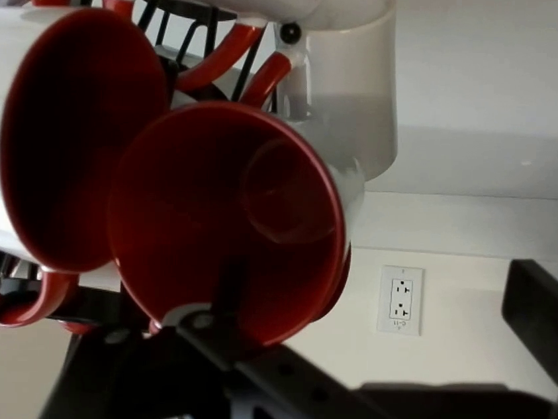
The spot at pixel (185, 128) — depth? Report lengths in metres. 0.183 metres.
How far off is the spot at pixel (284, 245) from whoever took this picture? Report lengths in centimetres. 24.2 centimetres.
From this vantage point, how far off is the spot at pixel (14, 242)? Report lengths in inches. 6.1 inches.
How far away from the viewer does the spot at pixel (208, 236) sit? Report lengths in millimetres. 223 millimetres.
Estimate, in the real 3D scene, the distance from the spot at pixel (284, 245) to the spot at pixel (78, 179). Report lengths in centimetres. 10.2 centimetres.
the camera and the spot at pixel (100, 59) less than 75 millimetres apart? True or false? False.
